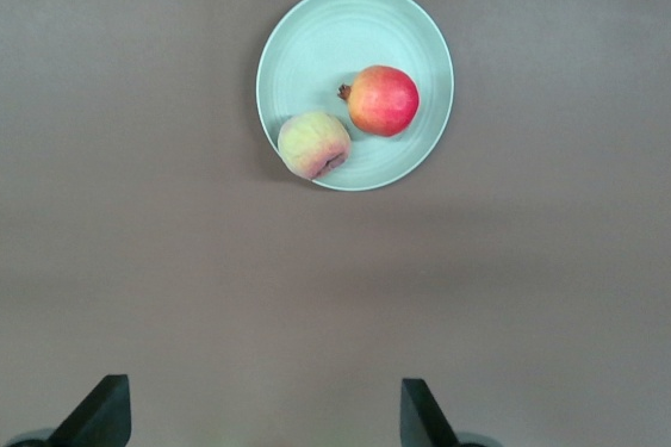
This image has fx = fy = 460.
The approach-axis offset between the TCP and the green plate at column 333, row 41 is 385 mm.
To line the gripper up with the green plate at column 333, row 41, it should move 52 mm right and 221 mm up.
